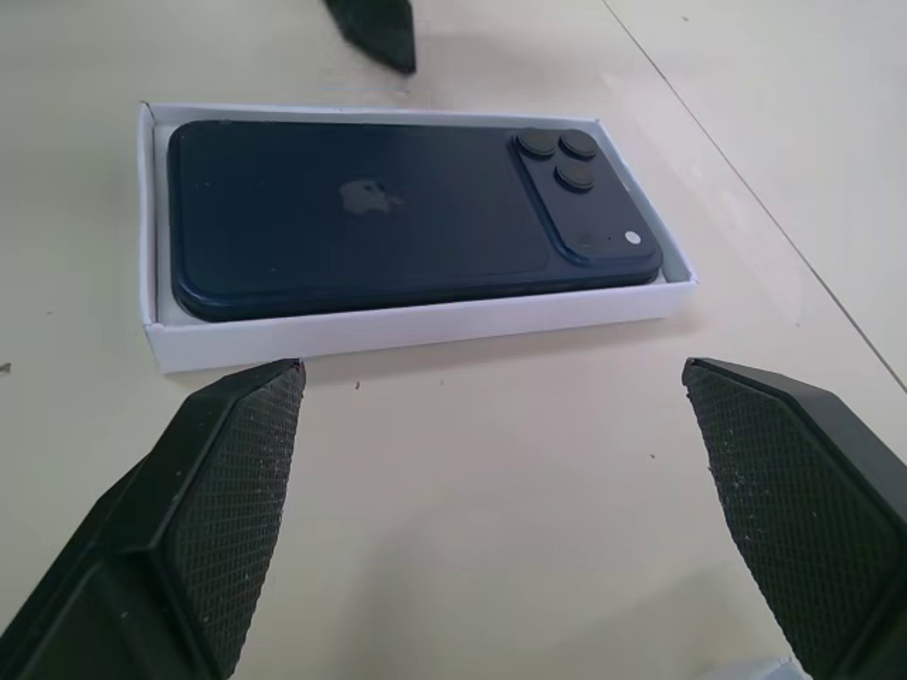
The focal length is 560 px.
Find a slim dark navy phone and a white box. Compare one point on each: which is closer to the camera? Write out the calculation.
Slim dark navy phone: at (357, 237), depth ≈ 17.5 cm
White box: at (187, 343), depth ≈ 14.8 cm
Compare the depths: 14.8 < 17.5
Closer: white box
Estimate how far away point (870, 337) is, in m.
0.244
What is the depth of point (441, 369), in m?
0.179
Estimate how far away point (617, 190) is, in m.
0.223
